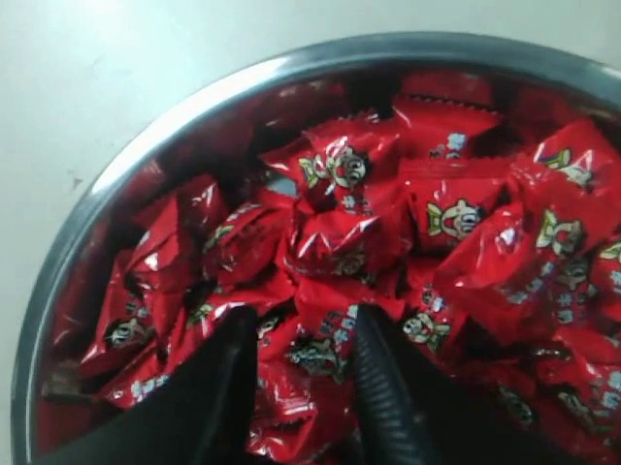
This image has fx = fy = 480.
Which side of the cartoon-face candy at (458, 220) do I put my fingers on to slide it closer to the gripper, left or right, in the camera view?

Right

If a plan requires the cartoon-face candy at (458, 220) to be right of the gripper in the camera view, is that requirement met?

Yes

